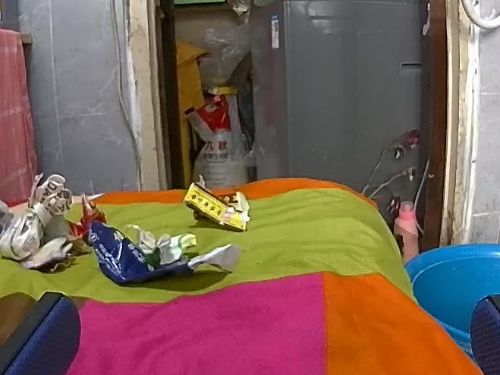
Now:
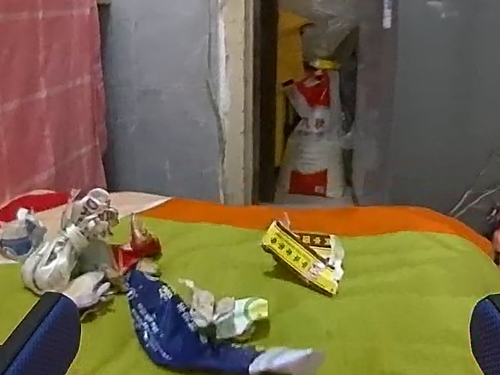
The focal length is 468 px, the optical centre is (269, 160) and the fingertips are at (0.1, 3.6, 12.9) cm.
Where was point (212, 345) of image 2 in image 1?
[158, 270]
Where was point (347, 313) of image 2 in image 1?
[256, 237]
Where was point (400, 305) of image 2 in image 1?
[296, 228]
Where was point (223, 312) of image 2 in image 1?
[163, 241]
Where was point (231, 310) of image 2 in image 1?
[169, 242]
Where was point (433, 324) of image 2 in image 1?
[322, 234]
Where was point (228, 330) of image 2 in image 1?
[168, 257]
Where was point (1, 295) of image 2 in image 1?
out of view
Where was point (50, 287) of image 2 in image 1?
[26, 250]
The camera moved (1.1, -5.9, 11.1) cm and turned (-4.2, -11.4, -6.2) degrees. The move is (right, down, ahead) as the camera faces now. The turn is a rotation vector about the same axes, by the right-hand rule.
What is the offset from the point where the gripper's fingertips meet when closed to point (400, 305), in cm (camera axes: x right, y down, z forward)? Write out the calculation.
Match in image 1: (296, 228)
Lens distortion: too large to triangulate
Estimated depth ≈ 28.9 cm
Right of the camera ≈ 8.7 cm
Down from the camera ≈ 9.5 cm
From the fingertips = (right, down, depth) − fingertips = (8.7, 9.5, 28.9) − (0.1, 3.6, 12.9) = (8.6, 5.9, 16.0) cm
Between the fingers? no
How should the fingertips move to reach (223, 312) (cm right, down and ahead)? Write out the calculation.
Match in image 1: (163, 241)
Lens distortion: small
With the camera's turn undone = (163, 241) rotated by (4.2, 11.4, 6.2) degrees = (252, 198)
Parallax in y = 198 − 312 = -114 px
Pixels from centre = 198 − 160 = 38 px
Depth = (focal length × move down − pixels from centre × move ahead) ÷ parallax = (468 × (-5.9) − 38 × 11.1) ÷ (-114) = (-2761.2 − 421.8) ÷ (-114) = -3183 ÷ (-114) = 27.9 cm
Right of the camera ≈ -2.9 cm
Down from the camera ≈ 9.4 cm
From the fingertips = (right, down, depth) − fingertips = (-2.9, 9.4, 27.9) − (0.1, 3.6, 12.9) = (-3.0, 5.8, 15.0) cm
Between the fingers? no
